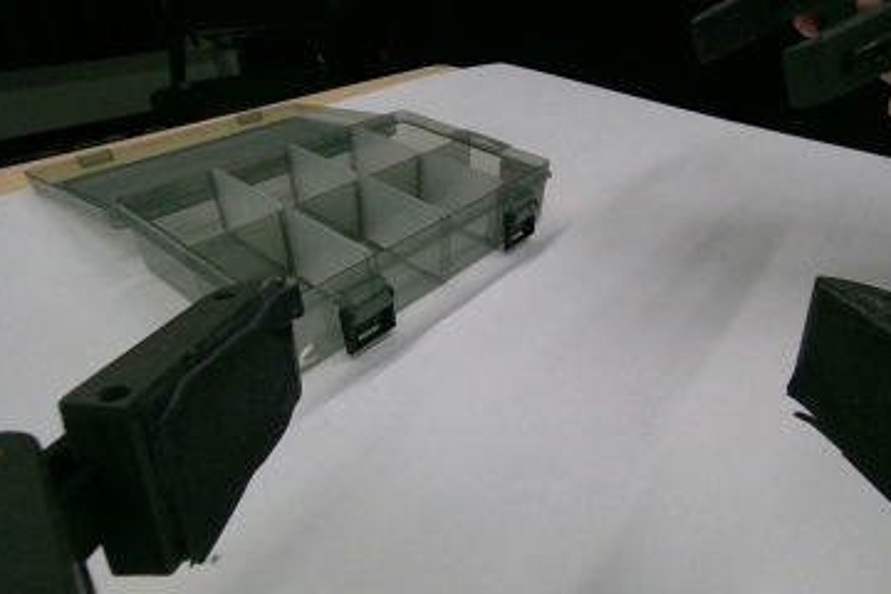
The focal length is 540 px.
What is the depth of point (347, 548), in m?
0.17
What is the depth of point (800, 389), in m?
0.10
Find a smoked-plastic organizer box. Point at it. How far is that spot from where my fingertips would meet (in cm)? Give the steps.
Where the fingertips would meet: pixel (560, 306), depth ≈ 11.2 cm
Smoked-plastic organizer box: pixel (357, 204), depth ≈ 30.4 cm
Forward = object depth − fingertip depth = 30.4 − 11.2 = 19.2 cm
Right of the fingertips ≈ -9.8 cm
Down from the fingertips ≈ -5.5 cm
Straight-line distance = √(forward² + right² + down²) = √(19.2² + (-9.8)² + (-5.5)²) = 22.2 cm
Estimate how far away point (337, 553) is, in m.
0.17
